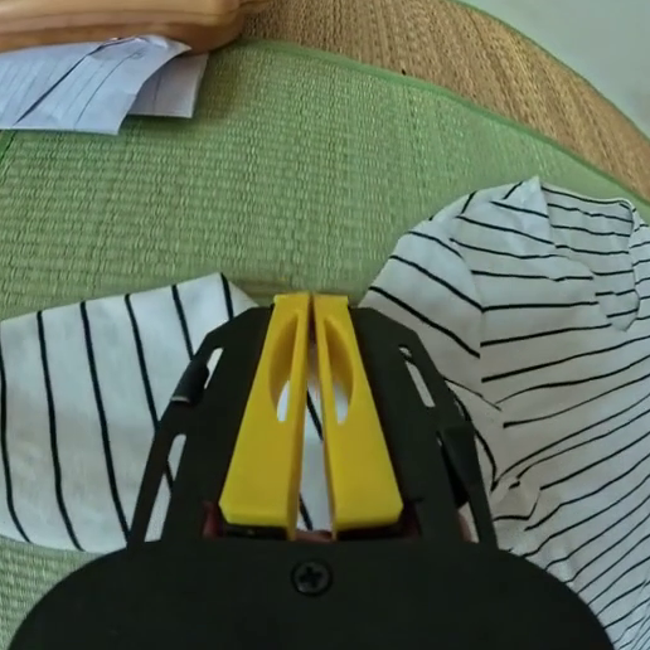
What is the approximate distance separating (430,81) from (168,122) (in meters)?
0.282

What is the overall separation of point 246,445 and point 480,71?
1.727 ft

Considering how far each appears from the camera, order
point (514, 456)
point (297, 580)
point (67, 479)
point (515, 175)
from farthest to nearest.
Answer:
point (515, 175)
point (514, 456)
point (67, 479)
point (297, 580)

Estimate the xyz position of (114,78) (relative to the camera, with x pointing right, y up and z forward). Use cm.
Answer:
(-14.2, 16.6, 17.8)

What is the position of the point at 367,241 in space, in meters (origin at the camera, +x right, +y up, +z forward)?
(0.030, 0.060, 0.248)

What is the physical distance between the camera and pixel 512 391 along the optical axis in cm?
23.9

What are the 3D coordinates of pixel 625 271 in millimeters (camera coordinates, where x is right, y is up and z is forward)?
(395, 66, 364)

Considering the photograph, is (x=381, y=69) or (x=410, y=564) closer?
(x=410, y=564)

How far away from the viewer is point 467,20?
1.370 feet

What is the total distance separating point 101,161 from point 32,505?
22.3 cm

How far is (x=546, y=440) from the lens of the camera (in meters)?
0.247

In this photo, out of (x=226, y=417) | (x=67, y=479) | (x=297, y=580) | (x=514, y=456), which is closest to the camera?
(x=297, y=580)

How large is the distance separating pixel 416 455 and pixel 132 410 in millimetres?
158

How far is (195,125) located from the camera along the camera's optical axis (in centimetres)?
23.0

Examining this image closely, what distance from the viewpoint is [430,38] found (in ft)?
1.178

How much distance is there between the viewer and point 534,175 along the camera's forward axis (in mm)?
343

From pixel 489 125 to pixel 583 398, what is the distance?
30.4 centimetres

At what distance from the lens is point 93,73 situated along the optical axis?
17.7 centimetres

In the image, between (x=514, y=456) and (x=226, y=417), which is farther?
(x=514, y=456)

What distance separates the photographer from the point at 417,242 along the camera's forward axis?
0.806 feet

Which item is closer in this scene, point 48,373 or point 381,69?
point 48,373

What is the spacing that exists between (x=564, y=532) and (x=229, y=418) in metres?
0.327

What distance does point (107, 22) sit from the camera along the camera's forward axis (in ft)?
0.560
